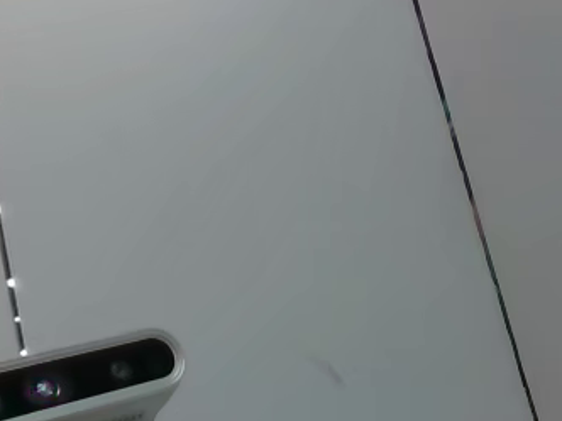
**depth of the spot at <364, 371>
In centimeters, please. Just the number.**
84.5

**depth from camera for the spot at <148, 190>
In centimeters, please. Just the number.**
84.5

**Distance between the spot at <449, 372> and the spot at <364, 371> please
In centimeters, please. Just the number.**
7.6

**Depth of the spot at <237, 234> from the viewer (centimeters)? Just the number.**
85.3

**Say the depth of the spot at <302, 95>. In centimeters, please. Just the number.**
90.3

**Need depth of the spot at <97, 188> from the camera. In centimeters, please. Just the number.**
83.6

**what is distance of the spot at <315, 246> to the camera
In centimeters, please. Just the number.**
86.7

